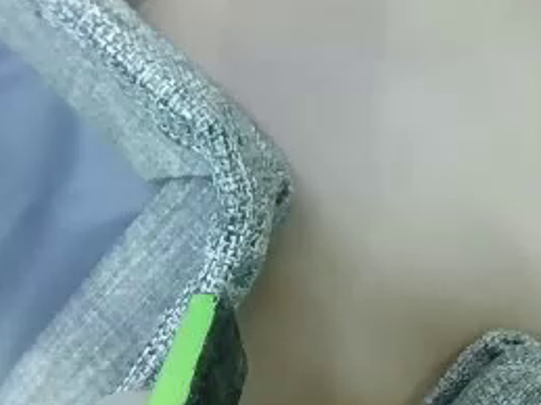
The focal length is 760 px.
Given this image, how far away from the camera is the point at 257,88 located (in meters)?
0.261

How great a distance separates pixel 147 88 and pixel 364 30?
0.116m

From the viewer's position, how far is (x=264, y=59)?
26.1 cm

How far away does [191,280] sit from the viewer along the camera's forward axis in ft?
0.747

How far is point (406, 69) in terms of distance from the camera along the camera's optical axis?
25.8cm

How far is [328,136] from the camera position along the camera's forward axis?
259 mm

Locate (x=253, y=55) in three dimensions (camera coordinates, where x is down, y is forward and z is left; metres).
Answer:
(-0.051, 0.261, 0.006)

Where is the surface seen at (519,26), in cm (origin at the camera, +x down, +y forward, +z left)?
(-6.3, 25.6, -8.8)

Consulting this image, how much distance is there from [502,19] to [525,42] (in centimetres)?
1.2

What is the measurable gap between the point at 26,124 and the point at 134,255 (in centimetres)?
6.0

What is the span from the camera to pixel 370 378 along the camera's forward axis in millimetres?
258

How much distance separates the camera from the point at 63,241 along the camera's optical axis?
253 millimetres

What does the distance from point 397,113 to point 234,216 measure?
0.111 metres

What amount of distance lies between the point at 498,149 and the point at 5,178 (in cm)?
17.2

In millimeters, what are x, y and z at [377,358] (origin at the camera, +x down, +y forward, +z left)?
(54, 258, -35)

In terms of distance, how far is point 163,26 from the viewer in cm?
26.2

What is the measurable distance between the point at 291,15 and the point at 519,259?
0.385ft

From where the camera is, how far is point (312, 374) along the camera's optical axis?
25.9cm
